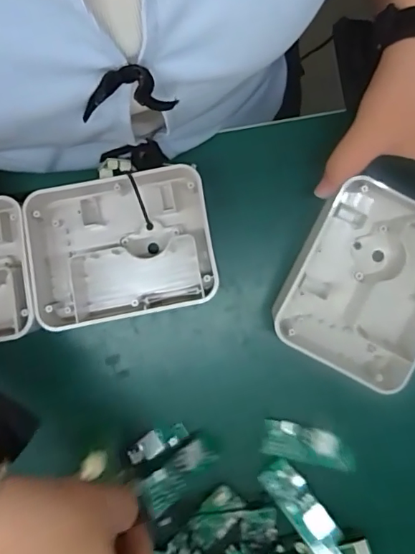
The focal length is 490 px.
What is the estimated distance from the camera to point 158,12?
0.21m

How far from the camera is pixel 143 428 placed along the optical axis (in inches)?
15.32

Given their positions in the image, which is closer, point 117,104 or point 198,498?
point 117,104

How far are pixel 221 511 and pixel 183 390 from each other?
0.08m

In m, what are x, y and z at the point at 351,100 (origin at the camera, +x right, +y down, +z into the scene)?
(0.111, -0.137, 0.363)

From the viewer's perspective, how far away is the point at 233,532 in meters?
0.38

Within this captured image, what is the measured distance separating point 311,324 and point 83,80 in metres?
0.24

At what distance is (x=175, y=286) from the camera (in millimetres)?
380

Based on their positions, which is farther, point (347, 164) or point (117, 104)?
point (347, 164)

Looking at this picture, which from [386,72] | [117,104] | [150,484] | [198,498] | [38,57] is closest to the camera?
[38,57]

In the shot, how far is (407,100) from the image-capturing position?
0.30 meters

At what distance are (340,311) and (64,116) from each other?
0.798 feet

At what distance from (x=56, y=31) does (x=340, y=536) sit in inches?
14.29

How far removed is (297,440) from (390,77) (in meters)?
0.26

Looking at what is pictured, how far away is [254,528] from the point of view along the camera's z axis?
380mm

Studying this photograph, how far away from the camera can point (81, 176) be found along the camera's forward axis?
14.06 inches

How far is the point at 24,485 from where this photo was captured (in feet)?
0.83

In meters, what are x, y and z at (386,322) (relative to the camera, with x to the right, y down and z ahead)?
(0.136, 0.031, 0.384)

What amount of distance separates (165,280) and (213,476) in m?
0.14

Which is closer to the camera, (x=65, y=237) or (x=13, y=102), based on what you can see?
(x=13, y=102)

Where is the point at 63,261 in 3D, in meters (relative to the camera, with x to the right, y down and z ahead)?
(-0.110, -0.014, 0.383)

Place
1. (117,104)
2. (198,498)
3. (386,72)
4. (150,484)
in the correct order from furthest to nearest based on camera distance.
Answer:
(198,498), (150,484), (386,72), (117,104)

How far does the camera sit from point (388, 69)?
30.5cm
